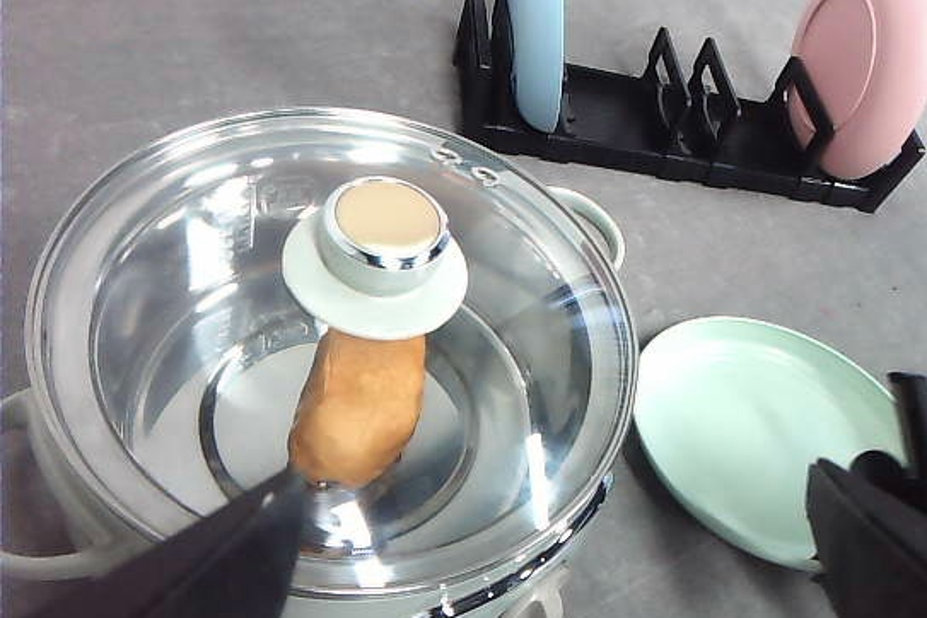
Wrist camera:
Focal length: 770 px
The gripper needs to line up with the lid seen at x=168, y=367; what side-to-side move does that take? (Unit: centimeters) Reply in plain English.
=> The sideways correction needed to align the end effector with the lid seen at x=168, y=367 is 19.0 centimeters to the left.
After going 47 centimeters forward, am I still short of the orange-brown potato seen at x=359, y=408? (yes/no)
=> No
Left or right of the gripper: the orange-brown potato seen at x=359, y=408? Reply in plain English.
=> Horizontally, the orange-brown potato seen at x=359, y=408 is offset from the gripper to the left.
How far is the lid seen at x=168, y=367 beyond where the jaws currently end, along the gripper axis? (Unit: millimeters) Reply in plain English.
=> The forward distance from the fingertips along the tool axis to the lid seen at x=168, y=367 is 236 millimeters.
